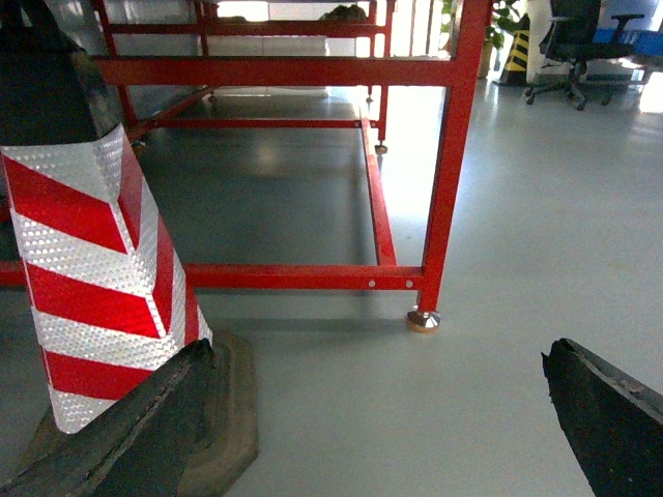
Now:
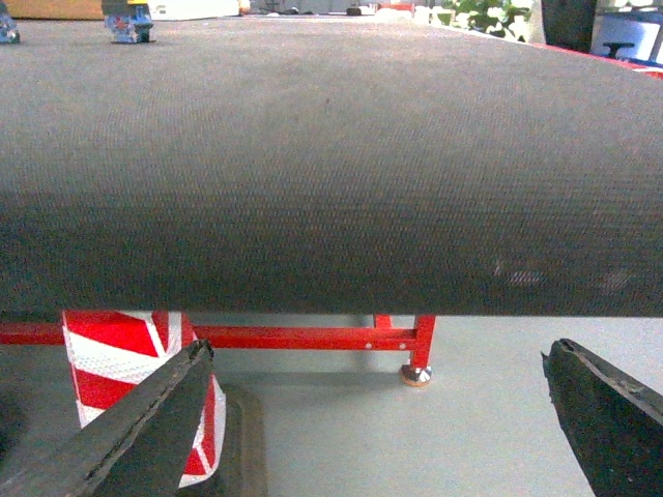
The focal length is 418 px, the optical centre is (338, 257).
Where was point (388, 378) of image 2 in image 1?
[393, 323]
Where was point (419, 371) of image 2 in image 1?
[426, 315]
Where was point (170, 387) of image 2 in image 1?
on the gripper
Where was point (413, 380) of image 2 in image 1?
[420, 325]
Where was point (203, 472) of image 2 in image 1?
hidden
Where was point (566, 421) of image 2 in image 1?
on the gripper
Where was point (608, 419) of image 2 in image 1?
on the gripper
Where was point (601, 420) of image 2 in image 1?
on the gripper
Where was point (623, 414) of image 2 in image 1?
on the gripper
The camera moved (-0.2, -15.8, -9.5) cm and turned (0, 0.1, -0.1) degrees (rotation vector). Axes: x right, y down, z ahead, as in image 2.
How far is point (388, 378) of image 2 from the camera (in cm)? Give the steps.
Match in image 1: (393, 323)
Lens distortion: small
Corrected for the turn = (393, 323) rotated by (0, -0.1, 0.1) degrees = (392, 323)
Disparity in y = 323 - 378 = -55 px
Pixels from centre = 323 - 257 = 66 px
Depth = (focal length × move down - pixels from centre × move ahead) / disparity = (418 × (-15.8) - 66 × (-9.5)) / (-55) = (-6604.4 - (-627)) / (-55) = -5977.4 / (-55) = 108.7 cm
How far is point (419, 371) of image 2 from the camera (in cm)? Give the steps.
Match in image 1: (426, 315)
Lens distortion: small
Corrected for the turn = (426, 315) rotated by (0, -0.1, 0.1) degrees = (425, 315)
Disparity in y = 315 - 371 = -56 px
Pixels from centre = 315 - 257 = 58 px
Depth = (focal length × move down - pixels from centre × move ahead) / disparity = (418 × (-15.8) - 58 × (-9.5)) / (-56) = (-6604.4 - (-551)) / (-56) = -6053.4 / (-56) = 108.1 cm
